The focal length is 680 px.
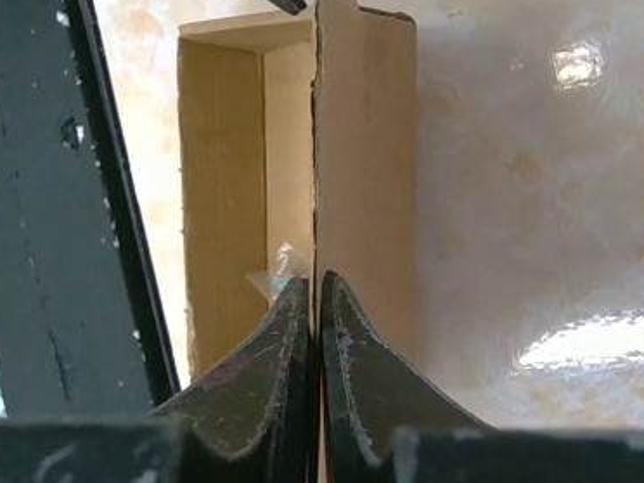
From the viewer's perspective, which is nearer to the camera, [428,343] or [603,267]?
[603,267]

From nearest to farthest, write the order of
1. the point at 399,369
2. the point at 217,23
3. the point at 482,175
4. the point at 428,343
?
1. the point at 399,369
2. the point at 217,23
3. the point at 482,175
4. the point at 428,343

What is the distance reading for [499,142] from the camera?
0.972ft

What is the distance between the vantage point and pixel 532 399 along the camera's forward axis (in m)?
0.310

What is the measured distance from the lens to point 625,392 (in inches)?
11.53

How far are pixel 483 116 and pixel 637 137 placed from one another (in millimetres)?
64

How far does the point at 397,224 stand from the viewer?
0.283m

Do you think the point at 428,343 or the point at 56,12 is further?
the point at 56,12

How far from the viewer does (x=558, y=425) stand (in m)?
0.307

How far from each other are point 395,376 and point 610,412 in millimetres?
241

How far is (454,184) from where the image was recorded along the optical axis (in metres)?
0.307

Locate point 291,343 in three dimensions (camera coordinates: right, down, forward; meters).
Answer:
(-0.005, 0.016, 0.106)

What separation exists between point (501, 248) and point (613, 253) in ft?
0.155

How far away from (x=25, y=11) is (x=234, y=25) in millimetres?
180

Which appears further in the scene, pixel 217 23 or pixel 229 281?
pixel 229 281

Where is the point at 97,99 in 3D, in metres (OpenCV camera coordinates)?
(-0.128, -0.081, 0.385)

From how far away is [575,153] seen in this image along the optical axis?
0.932 ft

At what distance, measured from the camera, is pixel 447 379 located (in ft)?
1.066

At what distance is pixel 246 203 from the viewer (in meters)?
0.334

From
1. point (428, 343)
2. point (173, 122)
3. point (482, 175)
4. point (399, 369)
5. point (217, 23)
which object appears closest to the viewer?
point (399, 369)

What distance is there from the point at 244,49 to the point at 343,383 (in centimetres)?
25.6

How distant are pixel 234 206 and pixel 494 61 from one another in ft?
0.453

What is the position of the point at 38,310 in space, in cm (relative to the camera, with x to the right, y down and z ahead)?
(-17.2, 4.2, 41.8)
